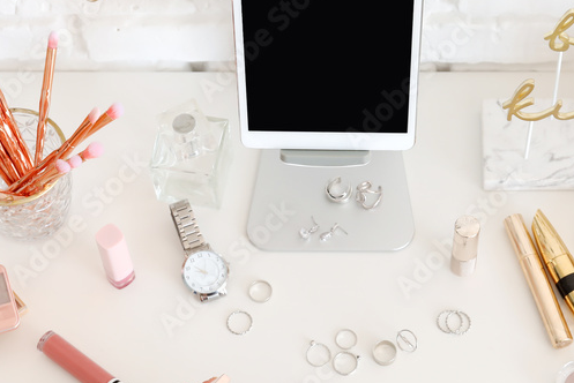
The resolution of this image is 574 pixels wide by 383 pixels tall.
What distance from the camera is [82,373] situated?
3.40ft

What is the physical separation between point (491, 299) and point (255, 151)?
14.6 inches

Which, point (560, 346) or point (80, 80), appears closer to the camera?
point (560, 346)

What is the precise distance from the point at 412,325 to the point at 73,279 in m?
0.42

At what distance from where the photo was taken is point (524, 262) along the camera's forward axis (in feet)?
3.55

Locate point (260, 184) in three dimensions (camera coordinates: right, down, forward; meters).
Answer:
(-0.03, -0.01, 1.18)

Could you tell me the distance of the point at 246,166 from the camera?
1.22 metres

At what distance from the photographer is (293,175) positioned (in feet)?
3.90

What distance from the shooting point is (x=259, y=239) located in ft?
3.75

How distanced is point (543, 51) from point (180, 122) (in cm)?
51

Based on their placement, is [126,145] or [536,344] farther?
[126,145]

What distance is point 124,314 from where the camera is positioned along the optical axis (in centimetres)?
110

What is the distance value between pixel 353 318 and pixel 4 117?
462 mm

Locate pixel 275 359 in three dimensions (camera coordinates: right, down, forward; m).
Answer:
(-0.01, 0.20, 1.05)

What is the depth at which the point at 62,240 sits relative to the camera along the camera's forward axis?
1.17 m

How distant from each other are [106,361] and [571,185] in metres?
0.61

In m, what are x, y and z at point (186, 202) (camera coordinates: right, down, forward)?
(-0.12, 0.01, 1.15)

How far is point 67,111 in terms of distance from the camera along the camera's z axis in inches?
50.6

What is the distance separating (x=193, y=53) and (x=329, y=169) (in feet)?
0.88

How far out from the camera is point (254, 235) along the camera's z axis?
1.14m
